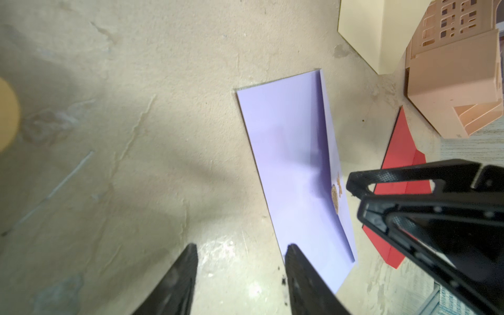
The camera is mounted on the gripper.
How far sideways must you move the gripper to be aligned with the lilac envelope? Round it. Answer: 0.04 metres right
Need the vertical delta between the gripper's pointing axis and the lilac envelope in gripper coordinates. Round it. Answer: 0.05 metres up
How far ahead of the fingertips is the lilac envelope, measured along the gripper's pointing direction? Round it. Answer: Approx. 0.09 metres
